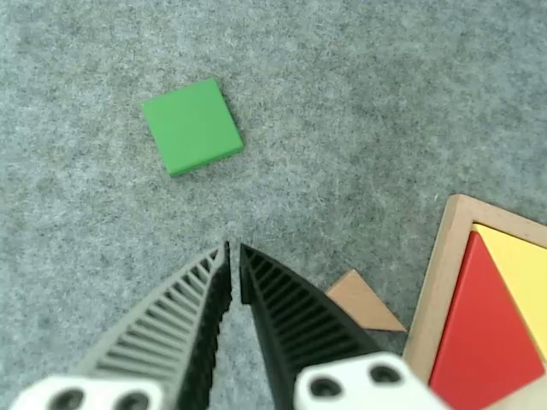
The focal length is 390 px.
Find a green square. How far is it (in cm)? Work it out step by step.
Location: (192, 127)
Edge pixels: (154, 141), (229, 112)
Size in the image = √((229 - 154)² + (141 - 112)²) = 80 px
True size ≈ 3.6 cm
Depth = focal length · true size / size in the image = 390 · 3.6 / 80 = 17.6 cm
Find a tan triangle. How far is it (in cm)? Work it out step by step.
Location: (363, 302)
Edge pixels: (338, 280), (389, 330)
Size in the image = √((389 - 338)² + (330 - 280)²) = 71 px
True size ≈ 3.1 cm
Depth = focal length · true size / size in the image = 390 · 3.1 / 71 = 17.0 cm
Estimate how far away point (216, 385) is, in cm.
16.3
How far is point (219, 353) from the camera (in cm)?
16.5
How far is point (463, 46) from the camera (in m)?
0.196
